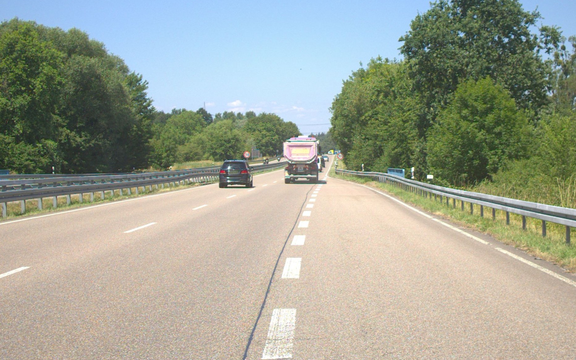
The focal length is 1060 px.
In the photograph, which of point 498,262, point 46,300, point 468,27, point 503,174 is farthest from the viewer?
point 468,27

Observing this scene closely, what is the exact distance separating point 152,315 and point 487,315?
11.2 ft

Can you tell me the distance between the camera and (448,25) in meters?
57.7

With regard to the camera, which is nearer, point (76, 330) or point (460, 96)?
point (76, 330)

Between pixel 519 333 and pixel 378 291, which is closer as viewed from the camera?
pixel 519 333

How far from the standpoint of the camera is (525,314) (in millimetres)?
10869

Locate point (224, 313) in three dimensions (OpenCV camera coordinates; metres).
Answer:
(-0.65, 1.35, 10.76)

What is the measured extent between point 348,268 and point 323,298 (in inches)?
144

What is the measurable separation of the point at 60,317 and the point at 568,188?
21.9 meters

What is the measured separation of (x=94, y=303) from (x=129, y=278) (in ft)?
8.16

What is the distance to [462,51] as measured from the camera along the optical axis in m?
56.4

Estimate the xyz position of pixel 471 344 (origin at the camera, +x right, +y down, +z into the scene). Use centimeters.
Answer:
(156, 139, 902)

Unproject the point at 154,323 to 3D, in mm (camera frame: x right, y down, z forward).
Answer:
(-1262, 1349, 10043)

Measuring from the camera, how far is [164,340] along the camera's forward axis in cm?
913

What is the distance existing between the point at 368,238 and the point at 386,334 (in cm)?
1244

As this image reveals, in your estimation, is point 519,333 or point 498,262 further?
point 498,262

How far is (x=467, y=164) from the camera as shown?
166ft

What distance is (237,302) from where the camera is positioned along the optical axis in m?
11.6

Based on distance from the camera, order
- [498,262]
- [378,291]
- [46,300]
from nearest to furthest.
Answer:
1. [46,300]
2. [378,291]
3. [498,262]

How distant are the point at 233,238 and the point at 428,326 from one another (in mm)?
11561

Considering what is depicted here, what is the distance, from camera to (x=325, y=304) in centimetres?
1150

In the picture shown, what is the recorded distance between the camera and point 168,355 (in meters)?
8.48

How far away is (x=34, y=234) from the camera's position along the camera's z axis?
22.3 metres
